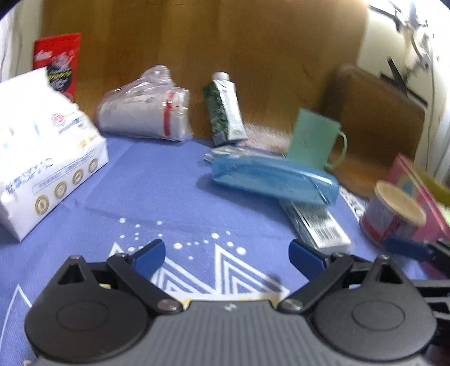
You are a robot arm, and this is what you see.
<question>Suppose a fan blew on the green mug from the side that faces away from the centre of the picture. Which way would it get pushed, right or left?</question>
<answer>left</answer>
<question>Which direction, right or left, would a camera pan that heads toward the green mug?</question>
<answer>right</answer>
